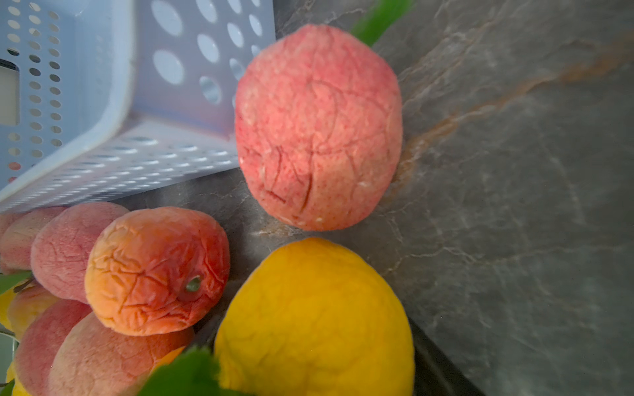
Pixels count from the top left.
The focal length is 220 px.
**Question:** What depth would a depth sensor at the camera report for the spot at pixel (145, 132) (centimeters)?
**Answer:** 6.7

**Question:** Guess how far the spot at pixel (151, 66) is from the lens. I need it in centimeters.
**Answer:** 6.1

**Question:** Is it more than 12cm from the camera to the spot at pixel (266, 76)?
**Answer:** No.

**Question:** Which is closer to the camera if you compare the spot at pixel (57, 246) and the spot at pixel (219, 69)?
**Answer:** spot at pixel (219, 69)

**Question:** How far back from the lens is the spot at pixel (54, 338) (centimeters)?
**Answer:** 15.2

**Question:** What depth would a depth sensor at the camera report for the spot at pixel (48, 332) (centimeters)?
**Answer:** 15.2

